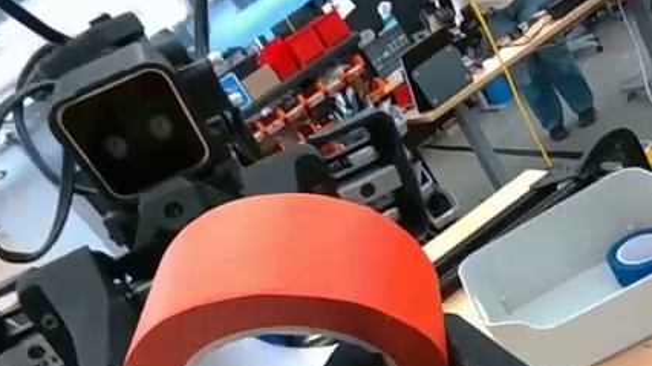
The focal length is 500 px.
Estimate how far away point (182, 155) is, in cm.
20.0
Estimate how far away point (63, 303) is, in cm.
16.3
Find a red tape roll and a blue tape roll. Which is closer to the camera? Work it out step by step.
Red tape roll: pixel (299, 264), depth ≈ 8.1 cm
Blue tape roll: pixel (645, 250), depth ≈ 44.0 cm
Compare the depths: 8.1 < 44.0
Closer: red tape roll
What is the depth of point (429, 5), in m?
4.587
